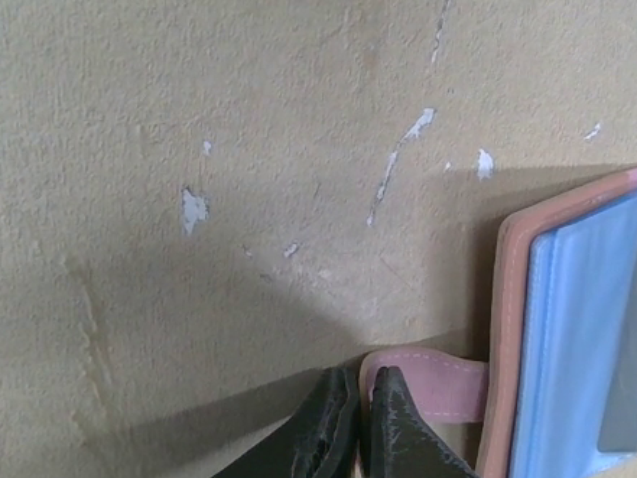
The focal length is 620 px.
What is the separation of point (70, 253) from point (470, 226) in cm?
9.0

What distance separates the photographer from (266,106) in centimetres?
12.8

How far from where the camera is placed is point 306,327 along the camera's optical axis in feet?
0.47

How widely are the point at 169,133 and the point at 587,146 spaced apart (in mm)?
109

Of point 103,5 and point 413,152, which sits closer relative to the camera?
point 103,5

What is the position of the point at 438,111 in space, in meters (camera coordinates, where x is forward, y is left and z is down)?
(0.143, -0.028, -0.029)

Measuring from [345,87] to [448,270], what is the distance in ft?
0.17

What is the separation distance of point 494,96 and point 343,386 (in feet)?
0.26

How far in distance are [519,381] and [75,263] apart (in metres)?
0.11

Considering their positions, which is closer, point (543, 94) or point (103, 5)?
point (103, 5)

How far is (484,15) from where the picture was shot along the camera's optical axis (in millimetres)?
141

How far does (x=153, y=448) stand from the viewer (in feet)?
0.45

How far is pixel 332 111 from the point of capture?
0.438 ft

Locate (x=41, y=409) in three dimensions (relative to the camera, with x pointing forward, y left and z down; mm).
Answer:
(126, 53, 33)

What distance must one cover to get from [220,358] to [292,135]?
51 mm

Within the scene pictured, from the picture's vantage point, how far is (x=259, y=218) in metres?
0.13

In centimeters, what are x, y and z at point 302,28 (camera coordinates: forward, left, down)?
(12.7, 0.3, -4.2)

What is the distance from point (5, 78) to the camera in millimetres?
111

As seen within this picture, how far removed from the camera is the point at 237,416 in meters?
0.14

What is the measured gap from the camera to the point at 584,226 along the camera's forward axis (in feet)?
0.52

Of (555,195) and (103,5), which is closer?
(103,5)
